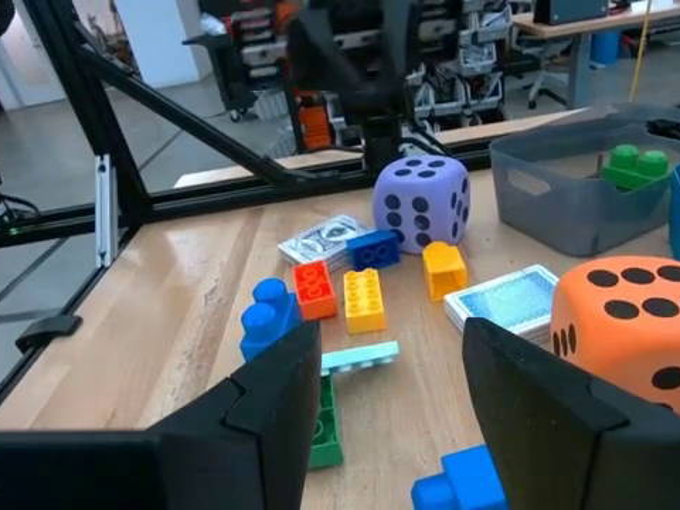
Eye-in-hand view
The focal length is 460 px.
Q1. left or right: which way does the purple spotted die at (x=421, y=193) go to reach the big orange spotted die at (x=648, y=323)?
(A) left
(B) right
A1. (B)

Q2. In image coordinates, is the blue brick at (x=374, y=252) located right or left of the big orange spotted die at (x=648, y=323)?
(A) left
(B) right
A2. (A)

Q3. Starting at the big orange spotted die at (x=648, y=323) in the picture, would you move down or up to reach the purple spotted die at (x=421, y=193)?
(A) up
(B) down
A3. (A)

